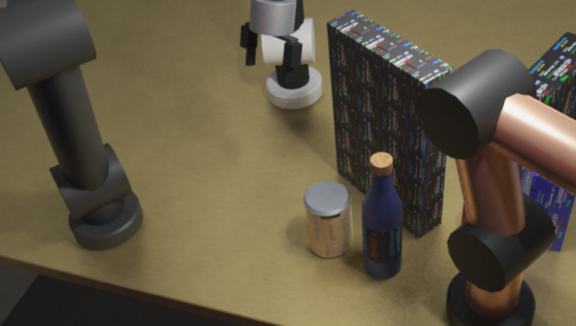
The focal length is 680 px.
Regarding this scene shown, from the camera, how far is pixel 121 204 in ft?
3.876

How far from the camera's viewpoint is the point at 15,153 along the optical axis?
138.9 centimetres

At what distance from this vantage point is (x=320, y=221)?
105.2 centimetres

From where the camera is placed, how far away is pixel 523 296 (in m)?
0.984

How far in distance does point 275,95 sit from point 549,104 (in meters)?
0.552

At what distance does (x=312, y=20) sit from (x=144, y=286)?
0.599 metres

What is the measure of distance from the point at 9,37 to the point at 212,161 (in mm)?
577

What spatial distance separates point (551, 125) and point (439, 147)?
13.0 centimetres

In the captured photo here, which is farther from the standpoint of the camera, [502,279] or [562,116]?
[502,279]

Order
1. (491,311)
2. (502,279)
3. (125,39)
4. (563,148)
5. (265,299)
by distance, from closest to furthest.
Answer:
(563,148) < (502,279) < (491,311) < (265,299) < (125,39)

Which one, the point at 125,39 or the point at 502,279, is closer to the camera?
the point at 502,279

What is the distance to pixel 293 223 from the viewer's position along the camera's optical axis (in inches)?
46.34

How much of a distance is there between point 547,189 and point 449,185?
233 mm

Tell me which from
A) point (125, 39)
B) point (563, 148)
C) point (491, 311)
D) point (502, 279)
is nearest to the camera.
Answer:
point (563, 148)

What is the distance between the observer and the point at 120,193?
3.727 ft

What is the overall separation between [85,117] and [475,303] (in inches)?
23.83

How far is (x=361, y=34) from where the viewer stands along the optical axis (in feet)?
3.287

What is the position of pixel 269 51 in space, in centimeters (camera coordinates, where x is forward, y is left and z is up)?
(132.1, 3.6, 21.6)

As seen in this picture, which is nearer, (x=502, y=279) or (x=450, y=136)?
(x=450, y=136)

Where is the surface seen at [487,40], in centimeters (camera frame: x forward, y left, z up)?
(150.7, -43.9, 27.0)

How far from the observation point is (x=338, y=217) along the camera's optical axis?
104.9 centimetres

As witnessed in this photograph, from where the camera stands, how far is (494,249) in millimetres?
842

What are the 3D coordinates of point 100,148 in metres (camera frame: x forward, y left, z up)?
(1.044, 0.286, 0.022)
